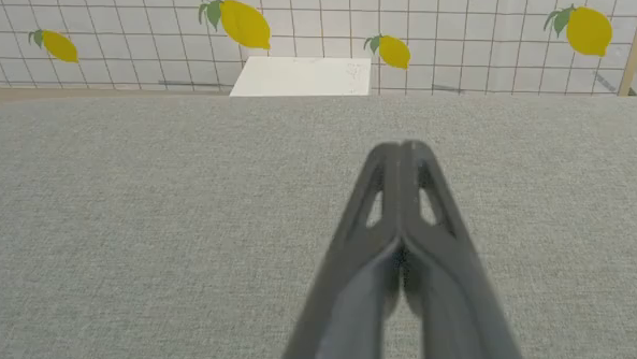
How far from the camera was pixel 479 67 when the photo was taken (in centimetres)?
91.0

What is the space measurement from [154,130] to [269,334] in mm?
213

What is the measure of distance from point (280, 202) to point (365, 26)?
641 mm

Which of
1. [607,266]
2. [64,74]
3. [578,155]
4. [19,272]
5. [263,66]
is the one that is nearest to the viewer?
[607,266]

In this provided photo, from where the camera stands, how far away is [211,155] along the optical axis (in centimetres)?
37.2

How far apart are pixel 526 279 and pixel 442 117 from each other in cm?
16.1

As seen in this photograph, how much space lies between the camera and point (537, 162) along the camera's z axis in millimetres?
332

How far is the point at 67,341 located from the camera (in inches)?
10.41

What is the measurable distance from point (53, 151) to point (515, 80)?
76.5cm

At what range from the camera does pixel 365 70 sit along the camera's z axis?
897mm

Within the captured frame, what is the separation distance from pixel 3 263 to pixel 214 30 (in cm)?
69.8

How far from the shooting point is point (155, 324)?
266 mm

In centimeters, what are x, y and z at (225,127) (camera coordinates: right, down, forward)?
(-6.9, -4.0, 40.0)

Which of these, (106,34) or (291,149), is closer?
(291,149)

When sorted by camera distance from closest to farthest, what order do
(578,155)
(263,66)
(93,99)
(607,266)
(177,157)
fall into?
(607,266)
(578,155)
(177,157)
(93,99)
(263,66)

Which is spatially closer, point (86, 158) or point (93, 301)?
point (93, 301)

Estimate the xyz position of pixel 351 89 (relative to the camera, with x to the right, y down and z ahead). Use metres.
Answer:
(0.054, -0.149, 0.854)

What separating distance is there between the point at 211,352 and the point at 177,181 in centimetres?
13.2

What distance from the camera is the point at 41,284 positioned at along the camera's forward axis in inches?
11.57

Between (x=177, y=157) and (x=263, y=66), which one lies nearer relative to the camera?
(x=177, y=157)

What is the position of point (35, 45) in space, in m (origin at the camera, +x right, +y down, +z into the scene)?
(-0.517, -0.249, 1.001)

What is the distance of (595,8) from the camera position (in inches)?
31.94

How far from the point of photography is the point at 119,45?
978 mm
